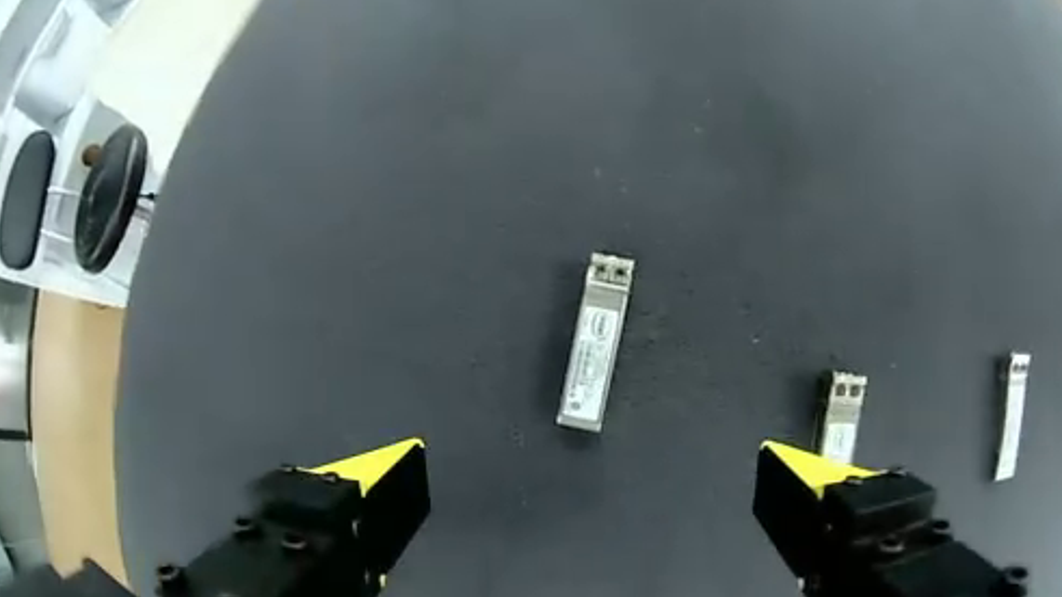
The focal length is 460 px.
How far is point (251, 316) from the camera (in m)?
0.16
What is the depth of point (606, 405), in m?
0.15
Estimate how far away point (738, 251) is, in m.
0.16
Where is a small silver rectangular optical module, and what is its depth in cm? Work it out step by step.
Position in the image: (608, 273)
Edges: (578, 429), (613, 255)
Size in pixels = √((613 − 578)² + (429 − 255)²) = 177 px
Real size ≈ 5.8 cm
Distance = focal length × real size / size in pixels = 460 × 5.8 / 177 = 15.1 cm
